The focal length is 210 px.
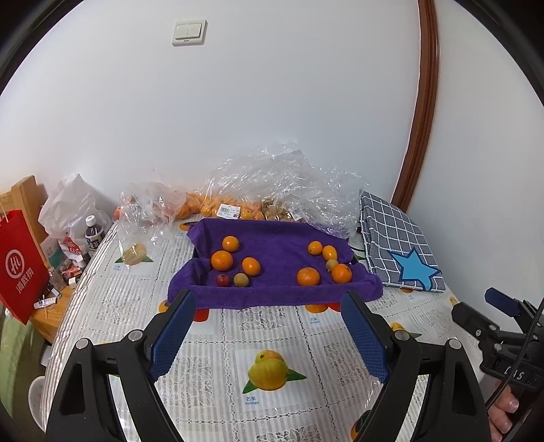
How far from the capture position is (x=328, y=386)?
22.6cm

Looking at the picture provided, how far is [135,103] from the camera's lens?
0.413m

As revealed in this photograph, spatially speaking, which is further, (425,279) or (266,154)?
(266,154)

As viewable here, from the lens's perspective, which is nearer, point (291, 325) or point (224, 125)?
point (291, 325)

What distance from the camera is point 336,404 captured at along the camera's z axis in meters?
0.201

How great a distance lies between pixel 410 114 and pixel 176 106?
0.791 meters

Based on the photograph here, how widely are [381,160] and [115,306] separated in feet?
2.837

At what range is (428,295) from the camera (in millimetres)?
386

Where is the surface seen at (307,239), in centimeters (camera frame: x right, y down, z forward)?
(9.4, 0.7, 50.4)

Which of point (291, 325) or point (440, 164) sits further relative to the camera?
point (440, 164)

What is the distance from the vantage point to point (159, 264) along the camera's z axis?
0.375 meters

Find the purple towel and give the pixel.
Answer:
(272, 292)

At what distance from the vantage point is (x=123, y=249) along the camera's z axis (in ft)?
1.159

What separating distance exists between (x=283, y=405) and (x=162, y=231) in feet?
1.369

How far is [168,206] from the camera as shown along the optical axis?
1.489 ft

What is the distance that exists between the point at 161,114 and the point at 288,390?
2.199ft

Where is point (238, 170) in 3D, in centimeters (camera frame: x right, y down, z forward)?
(-8.2, -17.8, 54.5)

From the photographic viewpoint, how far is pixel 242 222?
0.480m
